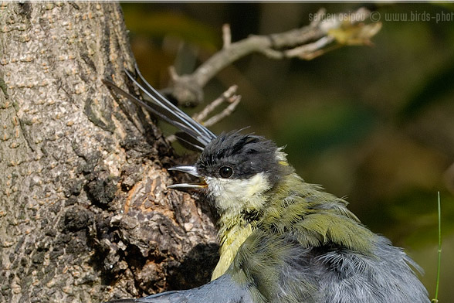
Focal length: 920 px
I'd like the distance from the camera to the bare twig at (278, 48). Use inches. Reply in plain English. Around 13 inches.
